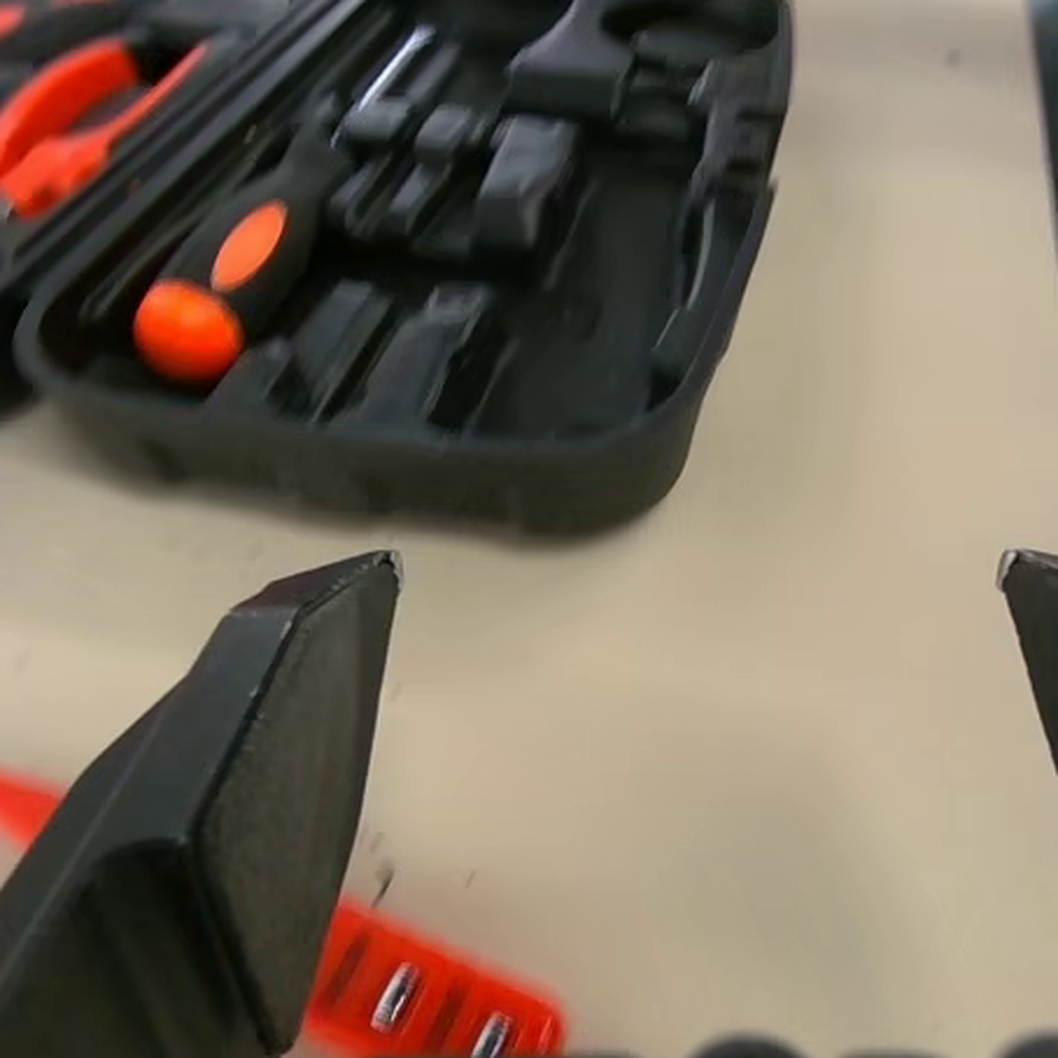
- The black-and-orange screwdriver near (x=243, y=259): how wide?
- about 2.5 centimeters
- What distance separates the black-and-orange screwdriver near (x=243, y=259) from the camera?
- about 20.0 centimeters
